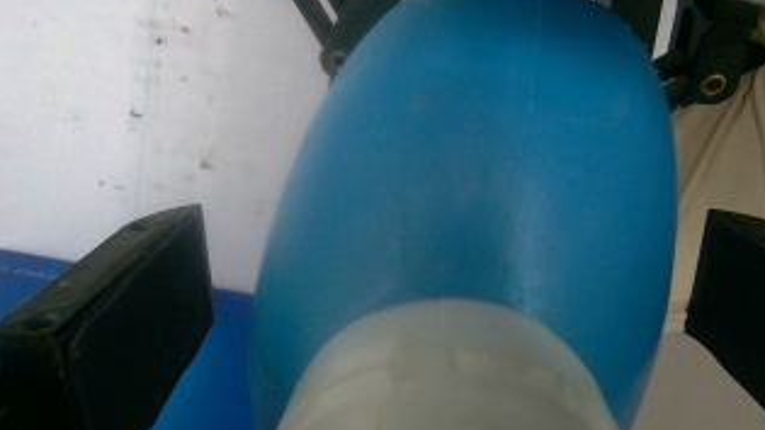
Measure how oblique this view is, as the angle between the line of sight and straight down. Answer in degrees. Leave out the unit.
17
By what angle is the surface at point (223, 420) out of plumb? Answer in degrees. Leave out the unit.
0
